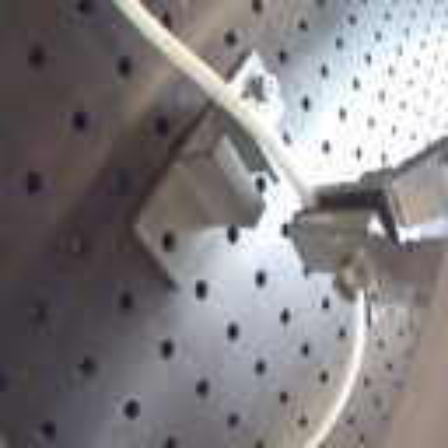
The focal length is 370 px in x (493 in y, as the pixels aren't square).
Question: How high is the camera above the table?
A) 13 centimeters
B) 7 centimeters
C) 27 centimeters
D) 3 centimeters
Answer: A

